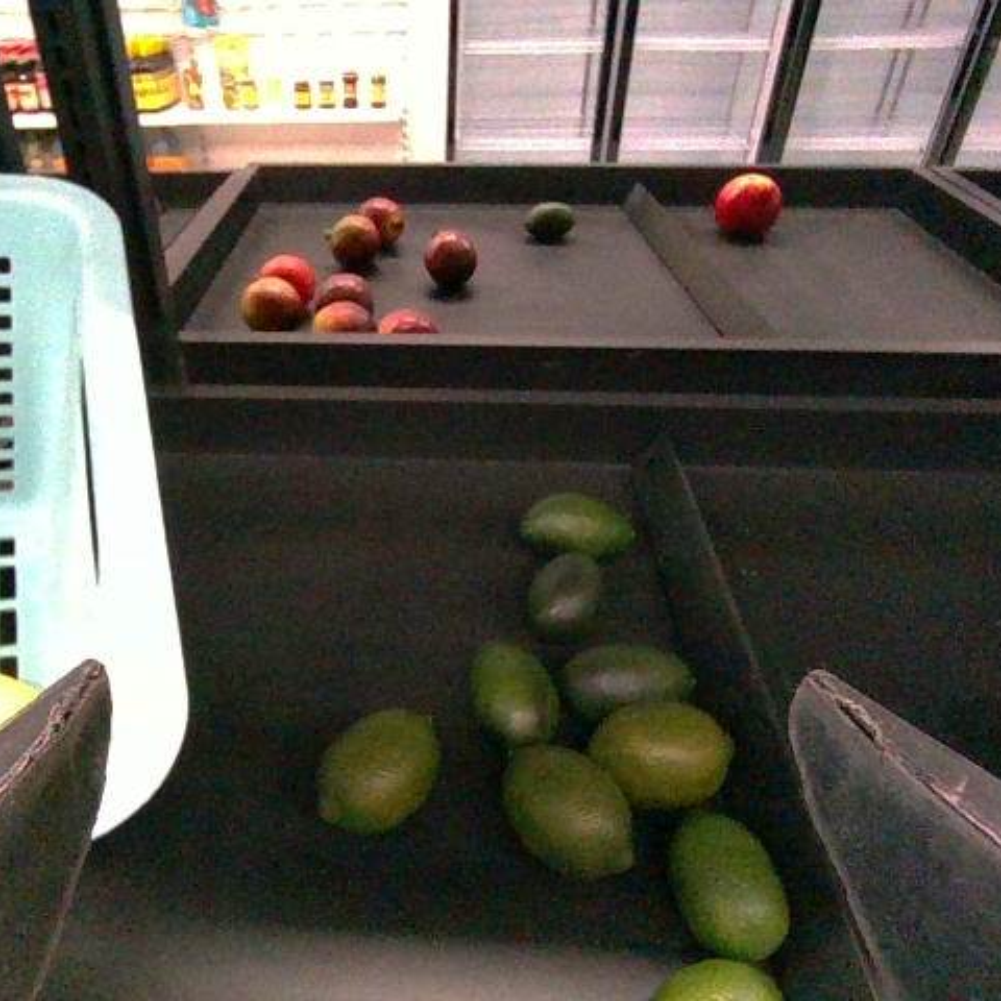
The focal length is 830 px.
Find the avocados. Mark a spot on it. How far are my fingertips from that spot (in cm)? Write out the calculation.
Where the fingertips would meet: at (447, 697), depth ~ 10.0 cm
Avocados: at (568, 810), depth ~ 47.5 cm
Forward = object depth - fingertip depth = 47.5 - 10.0 = 37.5 cm
Right of the fingertips ~ 9.9 cm
Down from the fingertips ~ 15.0 cm
Total distance = sqrt(forward**2 + right**2 + down**2) = sqrt(37.5**2 + 9.9**2 + 15.0**2) = 41.6 cm
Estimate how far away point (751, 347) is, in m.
0.877
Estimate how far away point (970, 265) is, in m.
1.204
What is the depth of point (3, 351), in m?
0.384
